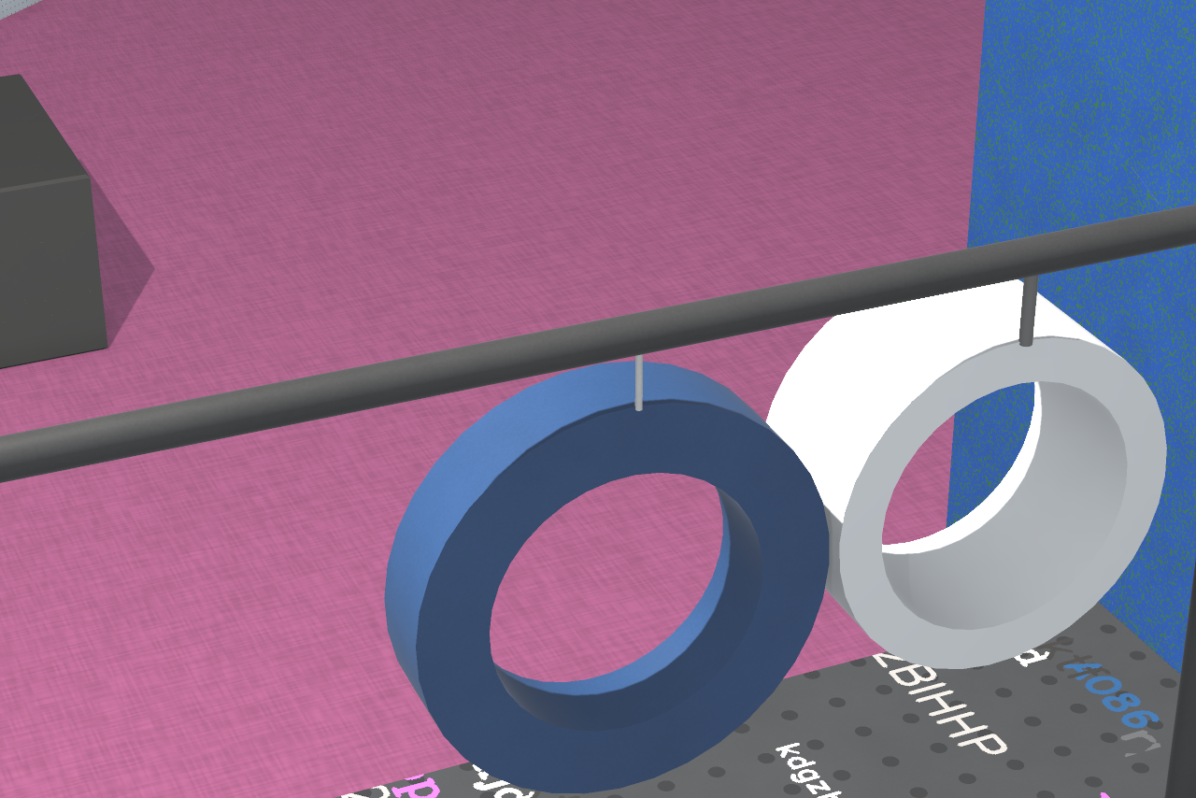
### What's the z-distance of point 690,200 from the camera? In m, please.
Around 3.75 metres.

### What's the z-distance of point 249,146 from the camera? In m, please.
Around 3.92 metres.

### What's the z-distance of point 703,382 from the camera? In m, please.
Around 0.65 metres.

### What's the z-distance of point 873,49 from the camera? In m, please.
Around 4.28 metres.

### What's the z-distance of point 918,661 from the camera? In m, please.
Around 0.70 metres.

### What's the z-distance of point 1031,406 from the camera? In m, please.
Around 2.63 metres.

### Estimate the distance between the camera and point 1173,740. In m, please.
Around 0.76 metres.

